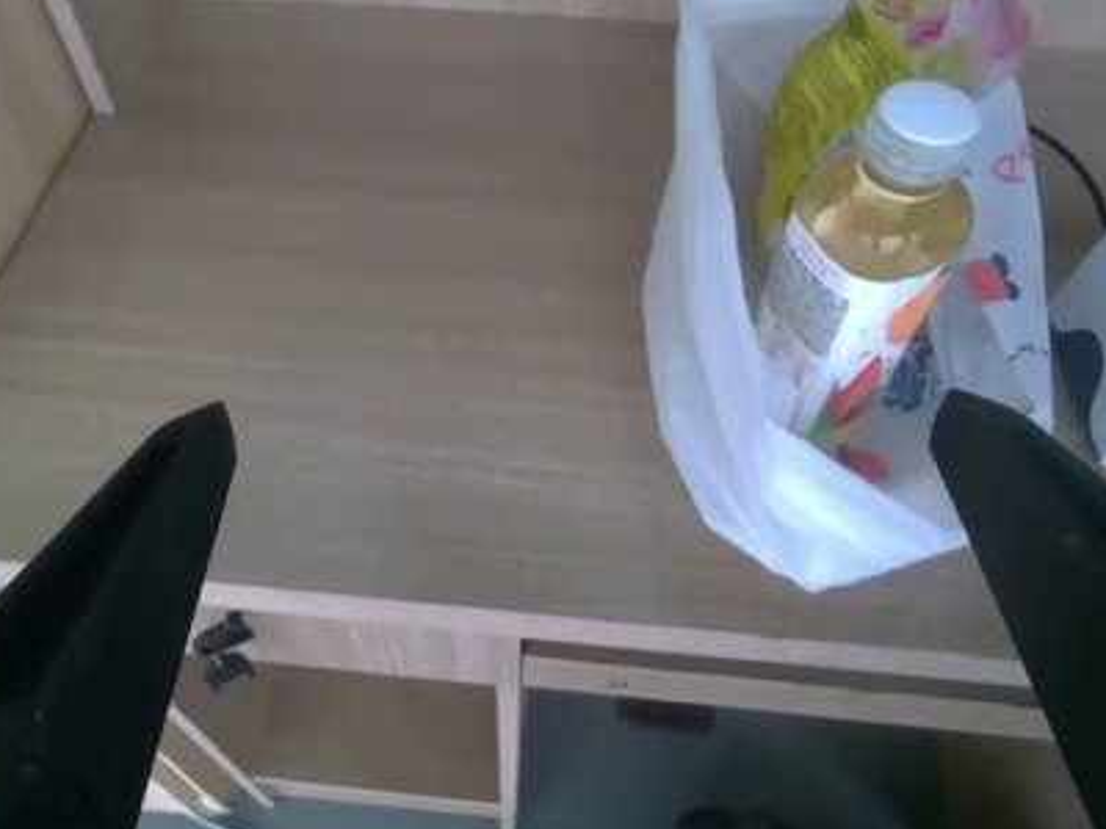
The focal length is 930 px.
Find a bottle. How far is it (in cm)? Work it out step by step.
Pixel: (877, 227)
Edges: (792, 217), (939, 295)
Span in the image = √((939 − 792)² + (295 − 217)²) = 166 px
Actual span ≈ 7.0 cm
Depth = focal length × actual span / span in the image = 930 × 7.0 / 166 = 39.2 cm
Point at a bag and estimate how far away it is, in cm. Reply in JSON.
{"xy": [830, 523], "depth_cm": 35.8}
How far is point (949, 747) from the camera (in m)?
1.072
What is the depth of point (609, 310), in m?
0.522
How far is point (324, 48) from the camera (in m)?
0.654
